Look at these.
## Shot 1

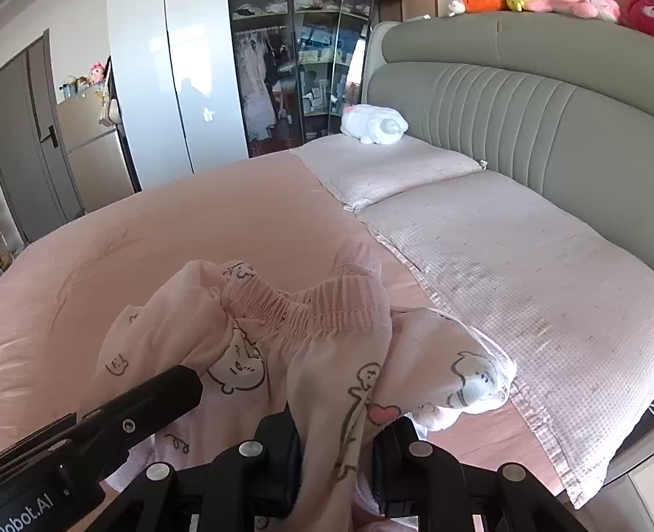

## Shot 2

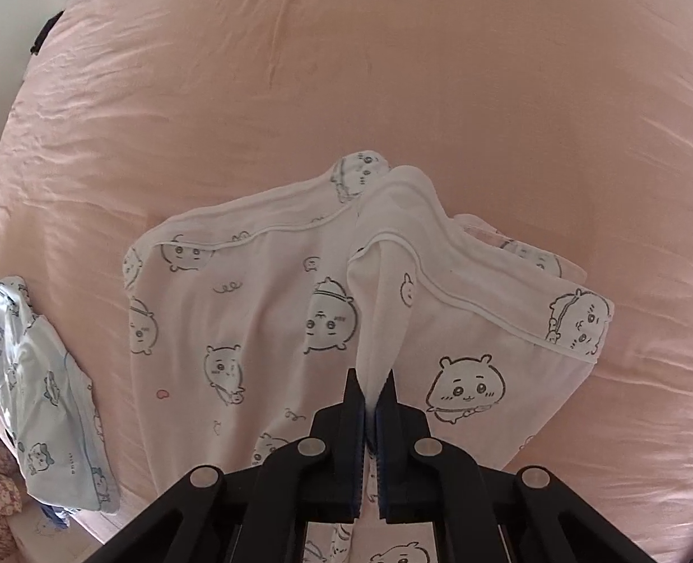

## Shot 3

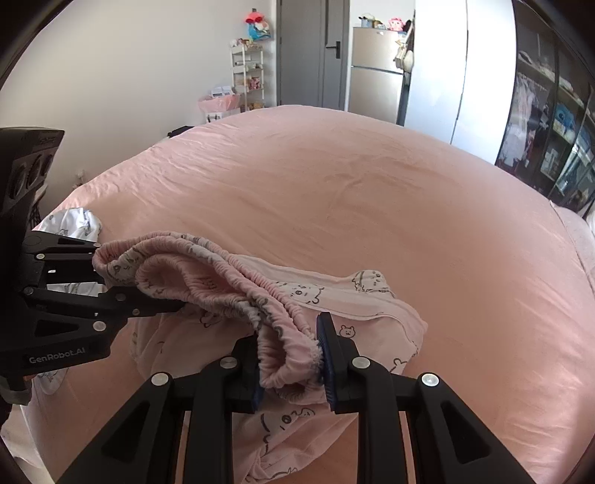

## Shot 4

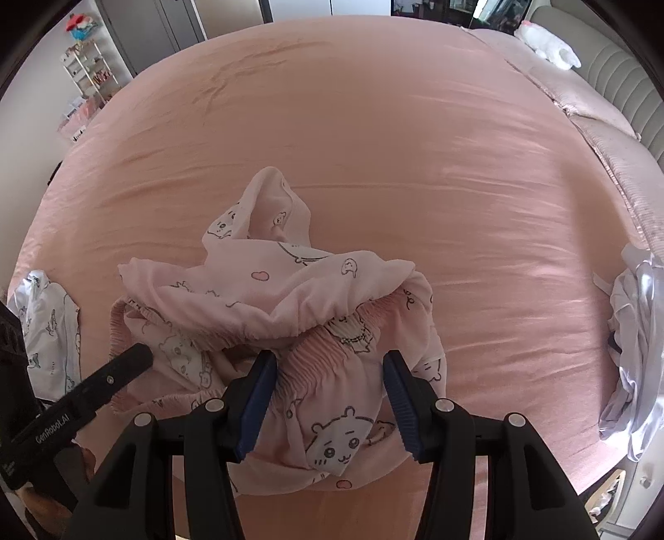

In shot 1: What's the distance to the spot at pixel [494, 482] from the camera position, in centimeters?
About 6.3cm from the camera.
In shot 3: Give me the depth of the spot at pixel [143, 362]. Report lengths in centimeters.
13.0cm, roughly.
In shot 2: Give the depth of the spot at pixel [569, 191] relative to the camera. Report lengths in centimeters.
Looks like 18.4cm.
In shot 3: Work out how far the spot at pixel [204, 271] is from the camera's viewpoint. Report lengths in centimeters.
Roughly 11.3cm from the viewpoint.
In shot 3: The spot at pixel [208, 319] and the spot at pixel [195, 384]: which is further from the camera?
The spot at pixel [208, 319] lies farther out.
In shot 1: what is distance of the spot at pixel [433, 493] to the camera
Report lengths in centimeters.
That's 5.9cm.
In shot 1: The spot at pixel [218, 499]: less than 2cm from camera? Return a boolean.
false
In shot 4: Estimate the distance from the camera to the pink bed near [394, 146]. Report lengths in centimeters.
Close to 23.3cm.
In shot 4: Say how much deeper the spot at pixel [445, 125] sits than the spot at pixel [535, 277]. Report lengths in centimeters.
About 6.0cm.
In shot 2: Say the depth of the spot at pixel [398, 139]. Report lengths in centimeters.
The camera is 21.7cm from the spot at pixel [398, 139].
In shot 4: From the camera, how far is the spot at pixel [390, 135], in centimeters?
Maybe 23.8cm.
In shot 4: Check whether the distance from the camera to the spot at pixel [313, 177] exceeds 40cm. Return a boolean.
false
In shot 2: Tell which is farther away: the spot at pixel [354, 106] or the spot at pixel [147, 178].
The spot at pixel [147, 178] is further away.
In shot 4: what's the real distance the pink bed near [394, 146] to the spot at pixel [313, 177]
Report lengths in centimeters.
That's roughly 9.4cm.
